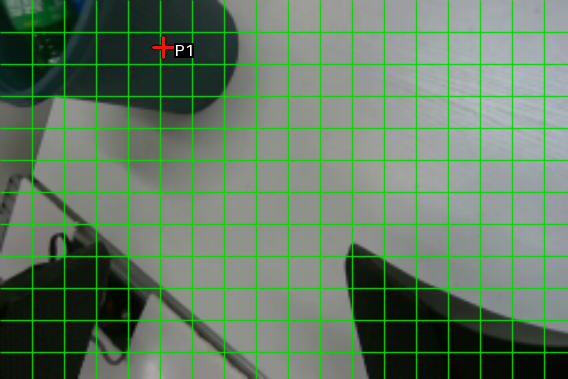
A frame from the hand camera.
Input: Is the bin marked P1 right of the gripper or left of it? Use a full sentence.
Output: Horizontally, the bin marked P1 is offset from the gripper to the left.
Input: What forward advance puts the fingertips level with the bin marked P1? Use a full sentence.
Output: Only counting the approach direction, the bin marked P1 is forward of the fingertip plane by 29.0 cm.
